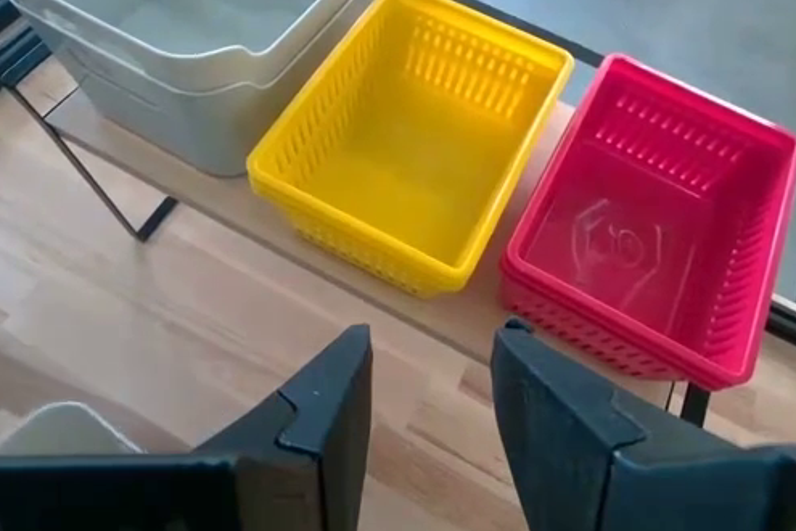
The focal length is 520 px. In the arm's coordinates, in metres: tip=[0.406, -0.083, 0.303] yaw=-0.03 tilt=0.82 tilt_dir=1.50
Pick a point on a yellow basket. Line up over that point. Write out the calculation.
Yellow basket: pixel (393, 152)
Where the gripper would land: (380, 466)
Gap right in the picture ≈ 0.000 m
Gap up in the picture ≈ 0.168 m
Picture right, in the arm's axes = (cos(yaw), sin(yaw)) = (cos(-0.03), sin(-0.03)) = (1.000, -0.030)
Picture up, in the arm's axes = (-sin(yaw), cos(yaw)) = (0.030, 1.000)
Move = gap right × picture right + gap up × picture up = 0.000 × (1.000, -0.030) + 0.168 × (0.030, 1.000) = (0.005, 0.168) m
Goal = tip + move = (0.406, -0.083) + (0.005, 0.168) = (0.411, 0.085) m
Distance to move = √(0.005² + 0.168²) = 0.168 m
Lined up before moving (within 0.02 m)? 0.168 ≥ 0.02, so no
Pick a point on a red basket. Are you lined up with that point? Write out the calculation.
Red basket: pixel (642, 256)
Where the gripper would land: (380, 466)
Gap right in the picture ≈ 0.147 m
Gap up in the picture ≈ 0.102 m
Picture right, in the arm's axes = (cos(yaw), sin(yaw)) = (cos(-0.03), sin(-0.03)) = (1.000, -0.030)
Picture up, in the arm's axes = (-sin(yaw), cos(yaw)) = (0.030, 1.000)
Move = gap right × picture right + gap up × picture up = 0.147 × (1.000, -0.030) + 0.102 × (0.030, 1.000) = (0.150, 0.098) m
Goal = tip + move = (0.406, -0.083) + (0.150, 0.098) = (0.556, 0.015) m
Distance to move = √(0.150² + 0.098²) = 0.179 m
Lined up (within 0.02 m)? 0.179 ≥ 0.02, so no
